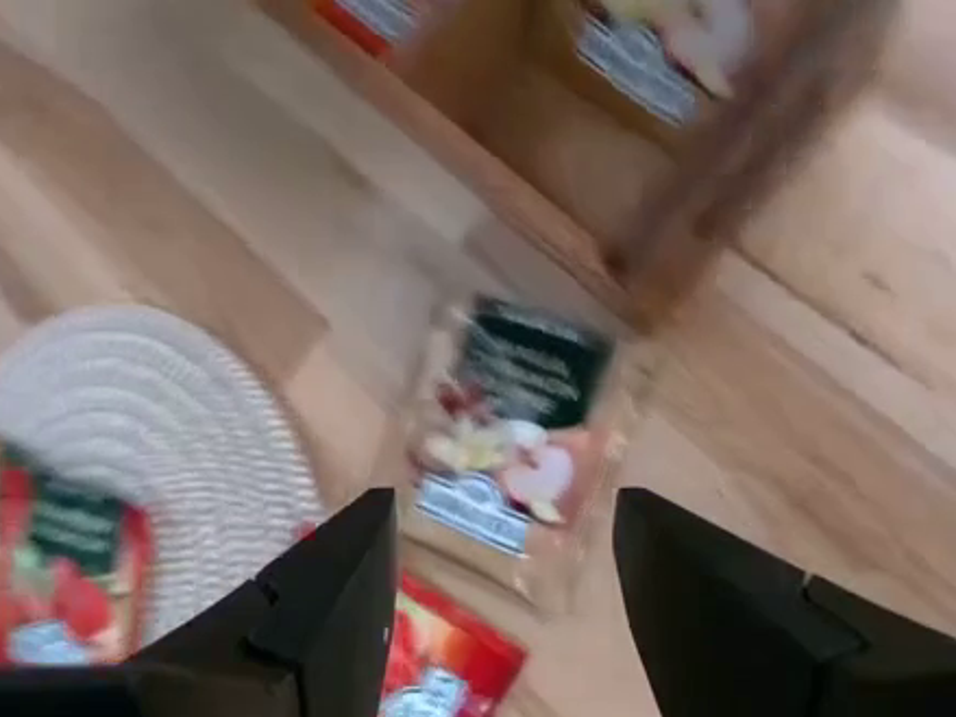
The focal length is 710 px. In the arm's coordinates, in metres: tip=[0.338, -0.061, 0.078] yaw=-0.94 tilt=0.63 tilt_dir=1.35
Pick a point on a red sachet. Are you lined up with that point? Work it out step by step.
Red sachet: at (454, 661)
Going straight down, the gripper lands at: (633, 492)
Offset right in the picture ~ -0.050 m
Offset up in the picture ~ -0.048 m
Picture right, in the arm's axes = (cos(yaw), sin(yaw)) = (cos(-0.94), sin(-0.94)) = (0.590, -0.808)
Picture up, in the arm's axes = (-sin(yaw), cos(yaw)) = (0.808, 0.590)
Move = offset right * picture right + offset up * picture up = -0.050 * (0.590, -0.808) + (-0.048) * (0.808, 0.590) = (-0.068, 0.012) m
Goal = tip + move = (0.338, -0.061) + (-0.068, 0.012) = (0.270, -0.049) m
Distance to move = sqrt((-0.068)**2 + 0.012**2) = 0.069 m
Lined up (within 0.02 m)? 0.069 >= 0.02, so no
